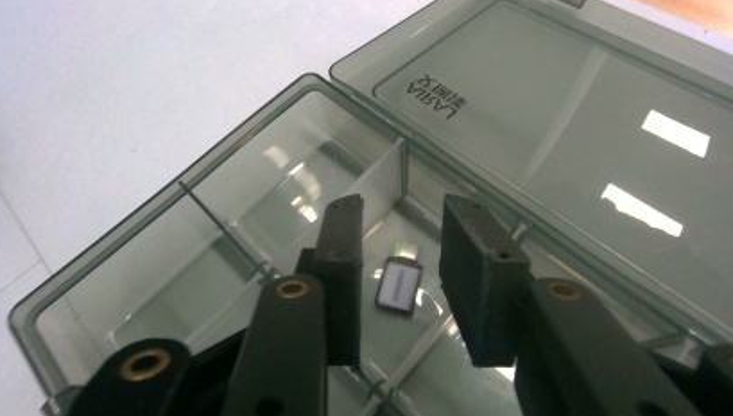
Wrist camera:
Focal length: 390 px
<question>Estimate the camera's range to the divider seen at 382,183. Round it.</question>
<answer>14 cm.</answer>
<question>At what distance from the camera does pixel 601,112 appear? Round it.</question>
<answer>Roughly 18 cm.</answer>
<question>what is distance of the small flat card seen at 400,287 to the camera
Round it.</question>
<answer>I'd estimate 15 cm.</answer>
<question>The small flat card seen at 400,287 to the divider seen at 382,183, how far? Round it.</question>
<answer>It comes to 4 cm.</answer>
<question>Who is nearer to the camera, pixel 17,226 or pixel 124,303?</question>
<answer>pixel 124,303</answer>
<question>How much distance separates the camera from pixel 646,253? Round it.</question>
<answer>Roughly 15 cm.</answer>
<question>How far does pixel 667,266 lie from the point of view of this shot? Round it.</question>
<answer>Its depth is about 15 cm.</answer>
